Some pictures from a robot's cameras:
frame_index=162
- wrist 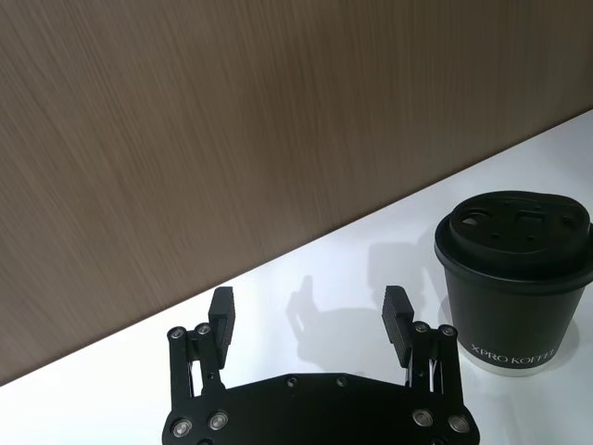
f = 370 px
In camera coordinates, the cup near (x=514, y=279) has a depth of 0.19 meters.
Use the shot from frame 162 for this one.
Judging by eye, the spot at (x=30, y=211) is 0.30 meters from the camera.
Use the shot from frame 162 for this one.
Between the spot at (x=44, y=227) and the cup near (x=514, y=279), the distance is 0.35 meters.
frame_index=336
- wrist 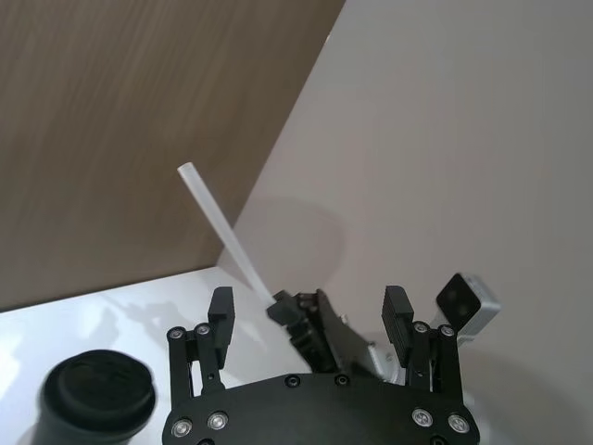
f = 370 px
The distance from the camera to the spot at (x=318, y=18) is 0.72 meters.
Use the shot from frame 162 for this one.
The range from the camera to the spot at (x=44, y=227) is 0.31 meters.
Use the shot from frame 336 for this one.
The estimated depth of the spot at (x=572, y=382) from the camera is 0.62 meters.
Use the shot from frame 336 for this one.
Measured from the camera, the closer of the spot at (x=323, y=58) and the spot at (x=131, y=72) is the spot at (x=131, y=72).
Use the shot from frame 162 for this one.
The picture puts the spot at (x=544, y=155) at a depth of 0.49 meters.
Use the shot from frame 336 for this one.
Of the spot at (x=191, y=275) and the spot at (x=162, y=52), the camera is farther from the spot at (x=191, y=275).
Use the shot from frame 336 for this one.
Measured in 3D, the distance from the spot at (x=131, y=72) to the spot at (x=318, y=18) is 0.44 meters.
